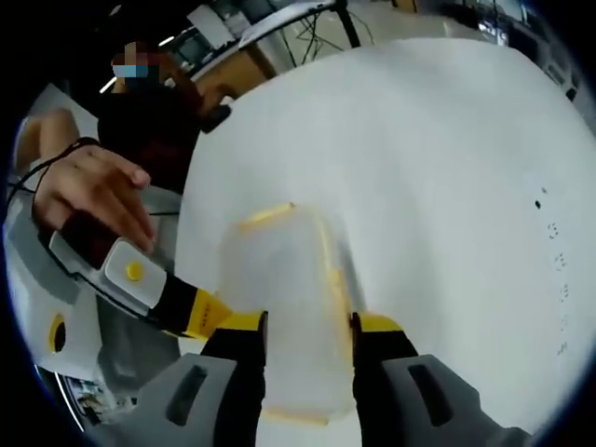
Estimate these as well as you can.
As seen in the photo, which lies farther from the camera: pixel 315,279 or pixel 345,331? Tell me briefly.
Farther: pixel 315,279

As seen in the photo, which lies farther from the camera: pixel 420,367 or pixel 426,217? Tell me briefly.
Farther: pixel 426,217

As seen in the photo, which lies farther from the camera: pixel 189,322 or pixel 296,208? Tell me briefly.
Farther: pixel 296,208

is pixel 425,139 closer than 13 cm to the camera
no

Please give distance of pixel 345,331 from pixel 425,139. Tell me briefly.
~24.2 cm

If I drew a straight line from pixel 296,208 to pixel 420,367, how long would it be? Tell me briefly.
About 21.2 cm apart.

